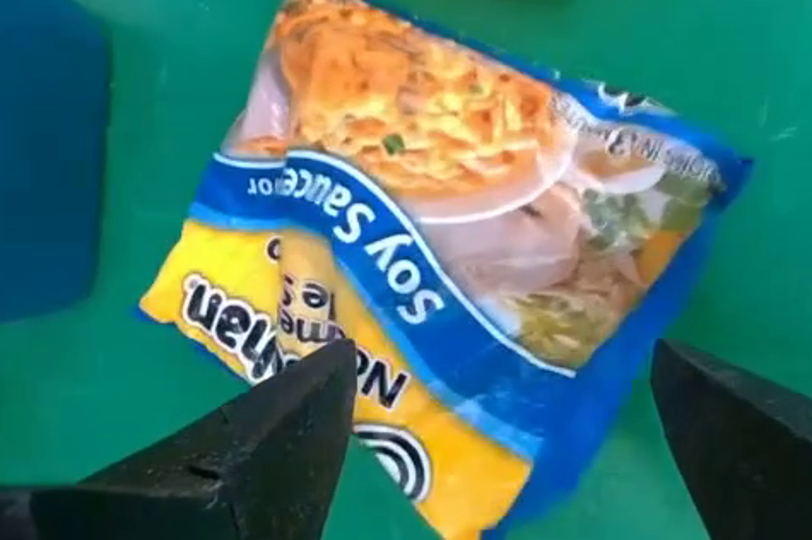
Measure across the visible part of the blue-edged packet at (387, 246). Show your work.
Actual size ≈ 13.0 cm
Edge pixels: (213, 158), (635, 372)
Size in pixels = √((635 - 213)² + (372 - 158)²) = 473 px
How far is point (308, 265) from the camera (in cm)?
13.3
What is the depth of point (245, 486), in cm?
6.2
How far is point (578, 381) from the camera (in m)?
0.13
